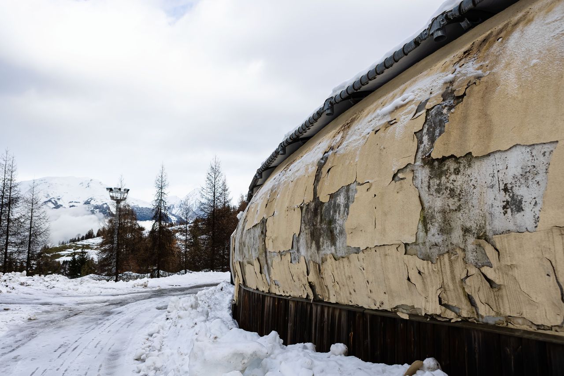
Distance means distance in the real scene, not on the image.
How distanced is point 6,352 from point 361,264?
6.84 m

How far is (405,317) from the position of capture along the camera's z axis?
2812mm

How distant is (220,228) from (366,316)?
88.1 feet

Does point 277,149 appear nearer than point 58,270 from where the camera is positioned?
Yes

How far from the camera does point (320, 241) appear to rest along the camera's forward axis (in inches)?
149

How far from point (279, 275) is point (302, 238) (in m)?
1.16

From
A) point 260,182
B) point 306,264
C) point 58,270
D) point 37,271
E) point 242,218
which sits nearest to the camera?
point 306,264

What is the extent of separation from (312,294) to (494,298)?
7.79 ft

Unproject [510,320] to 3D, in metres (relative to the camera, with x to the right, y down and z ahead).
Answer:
(1.45, 0.84, 2.09)

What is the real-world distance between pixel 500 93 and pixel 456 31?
1393 mm

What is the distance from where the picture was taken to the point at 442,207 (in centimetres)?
241

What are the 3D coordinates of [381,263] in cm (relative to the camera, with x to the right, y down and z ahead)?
(89, 67, 293)

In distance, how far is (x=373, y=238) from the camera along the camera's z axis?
2.99 m

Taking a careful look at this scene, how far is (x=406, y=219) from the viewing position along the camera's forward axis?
267 cm

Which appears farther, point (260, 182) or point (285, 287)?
point (260, 182)

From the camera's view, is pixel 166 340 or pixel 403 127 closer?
pixel 403 127

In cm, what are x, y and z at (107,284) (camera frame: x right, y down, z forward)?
(-873, 484, 1652)

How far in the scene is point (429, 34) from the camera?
3.14 meters

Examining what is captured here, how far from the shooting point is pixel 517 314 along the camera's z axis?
2.04 metres

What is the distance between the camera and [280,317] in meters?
5.21

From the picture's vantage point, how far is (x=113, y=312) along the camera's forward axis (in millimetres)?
10039

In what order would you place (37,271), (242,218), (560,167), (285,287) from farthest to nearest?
(37,271) > (242,218) > (285,287) > (560,167)

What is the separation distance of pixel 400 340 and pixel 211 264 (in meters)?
26.7
